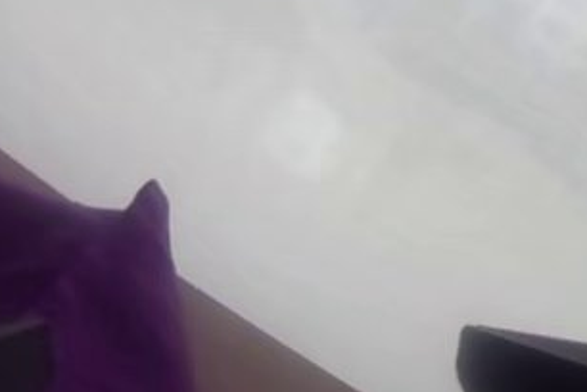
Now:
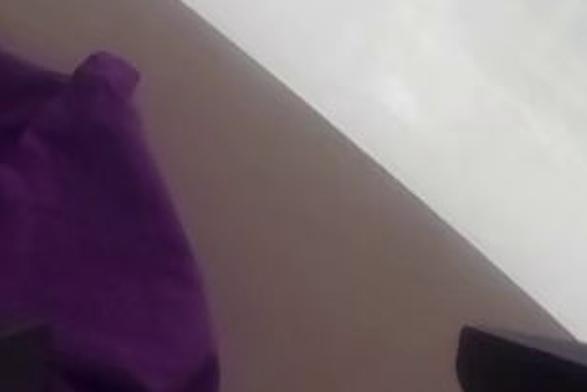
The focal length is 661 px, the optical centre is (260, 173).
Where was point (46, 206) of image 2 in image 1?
out of view
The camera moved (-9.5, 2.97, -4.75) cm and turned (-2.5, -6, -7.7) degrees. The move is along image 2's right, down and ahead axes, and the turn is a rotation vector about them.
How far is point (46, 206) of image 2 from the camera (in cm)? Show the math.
Same point in image 1: out of view, so can't triangulate
Depth ≈ 29.2 cm
